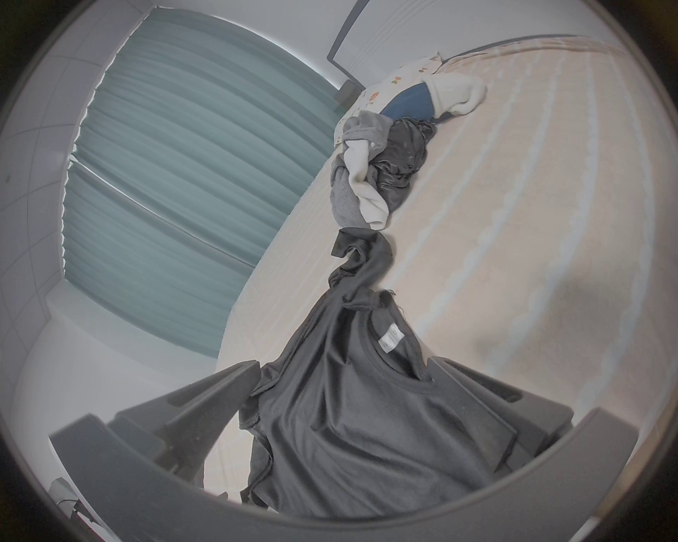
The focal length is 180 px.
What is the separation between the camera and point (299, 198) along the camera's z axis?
1.490 metres

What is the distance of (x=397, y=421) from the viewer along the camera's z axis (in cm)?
13.5

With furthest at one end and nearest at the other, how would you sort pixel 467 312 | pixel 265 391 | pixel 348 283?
pixel 265 391, pixel 348 283, pixel 467 312

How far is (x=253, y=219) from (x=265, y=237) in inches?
7.66

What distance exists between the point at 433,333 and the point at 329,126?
168.9 centimetres

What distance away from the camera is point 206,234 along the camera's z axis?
1402mm

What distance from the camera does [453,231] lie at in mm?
193

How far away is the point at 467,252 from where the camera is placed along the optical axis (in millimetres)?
169

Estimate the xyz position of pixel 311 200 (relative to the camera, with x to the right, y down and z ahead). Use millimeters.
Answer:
(-126, -336, 836)

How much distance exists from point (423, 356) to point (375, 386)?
0.199 ft

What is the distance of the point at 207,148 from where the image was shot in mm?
1067

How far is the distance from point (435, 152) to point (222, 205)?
1592 mm

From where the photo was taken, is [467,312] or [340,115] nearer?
[467,312]

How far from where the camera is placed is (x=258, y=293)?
2.690 feet

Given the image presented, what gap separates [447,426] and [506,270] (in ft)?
0.461

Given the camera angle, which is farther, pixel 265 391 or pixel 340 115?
pixel 340 115

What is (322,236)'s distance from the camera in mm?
493

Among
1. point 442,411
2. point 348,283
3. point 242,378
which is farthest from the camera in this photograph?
point 348,283

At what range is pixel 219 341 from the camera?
2.027m

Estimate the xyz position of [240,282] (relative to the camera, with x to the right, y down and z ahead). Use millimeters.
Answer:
(-989, 107, 1726)

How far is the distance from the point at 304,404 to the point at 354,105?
4.326ft

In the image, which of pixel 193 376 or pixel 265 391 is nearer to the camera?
pixel 265 391

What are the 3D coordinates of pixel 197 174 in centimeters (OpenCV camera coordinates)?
(-113.4, -77.8, 113.9)
